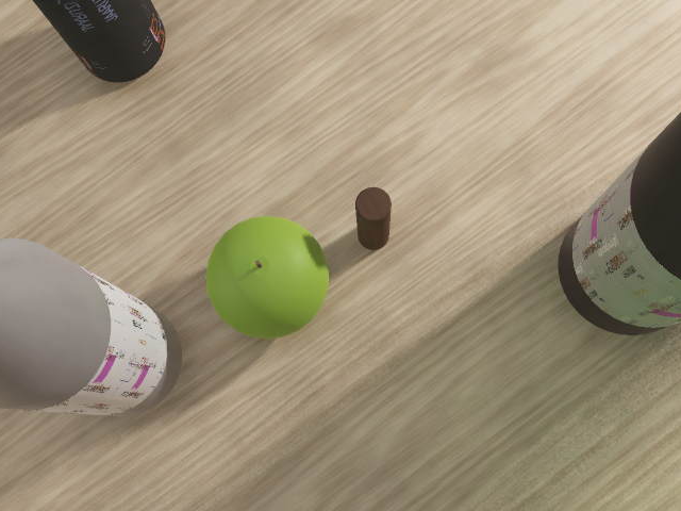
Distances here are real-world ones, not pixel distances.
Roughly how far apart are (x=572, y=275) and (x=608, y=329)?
0.048m

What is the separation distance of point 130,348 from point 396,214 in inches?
8.29

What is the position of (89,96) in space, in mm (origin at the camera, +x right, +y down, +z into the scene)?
(-180, -115, 579)

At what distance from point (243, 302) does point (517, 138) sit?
22.3cm

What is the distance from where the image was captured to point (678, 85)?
56.3 cm

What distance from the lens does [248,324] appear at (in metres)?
0.485

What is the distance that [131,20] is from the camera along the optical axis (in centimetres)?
51.6

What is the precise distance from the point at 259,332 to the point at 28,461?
18.2cm

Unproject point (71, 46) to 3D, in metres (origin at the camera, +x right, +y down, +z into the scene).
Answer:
(-0.177, -0.138, 0.531)

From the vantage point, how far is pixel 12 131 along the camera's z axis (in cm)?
57.6

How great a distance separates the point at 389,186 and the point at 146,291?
0.591ft

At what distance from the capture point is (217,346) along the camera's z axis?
53.7cm

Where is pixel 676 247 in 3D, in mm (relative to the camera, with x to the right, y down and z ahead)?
(145, -3, 357)

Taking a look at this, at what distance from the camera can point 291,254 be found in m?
0.480

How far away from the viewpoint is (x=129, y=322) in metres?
0.423

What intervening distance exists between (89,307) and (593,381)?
0.322 m

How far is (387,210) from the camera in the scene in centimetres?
47.3

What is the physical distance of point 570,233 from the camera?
520mm
